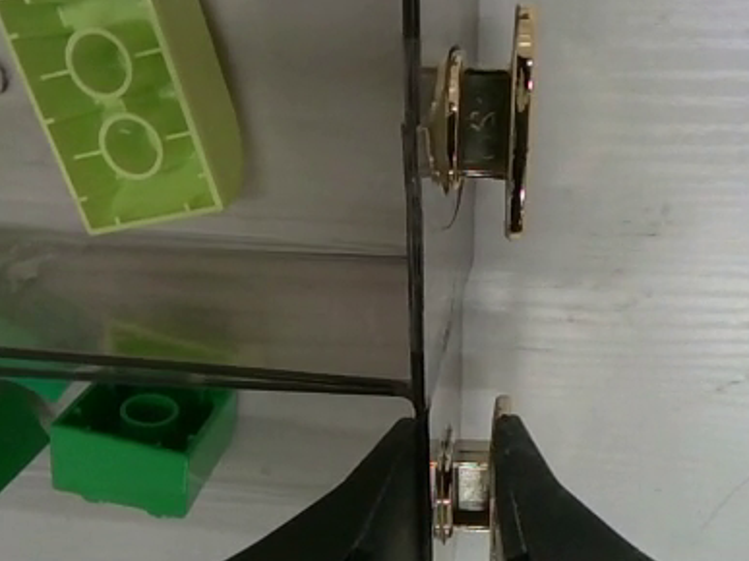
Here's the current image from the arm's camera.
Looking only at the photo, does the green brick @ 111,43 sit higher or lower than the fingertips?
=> The green brick @ 111,43 is higher in the photo.
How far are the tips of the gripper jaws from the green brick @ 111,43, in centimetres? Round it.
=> Around 10 cm to the green brick @ 111,43.
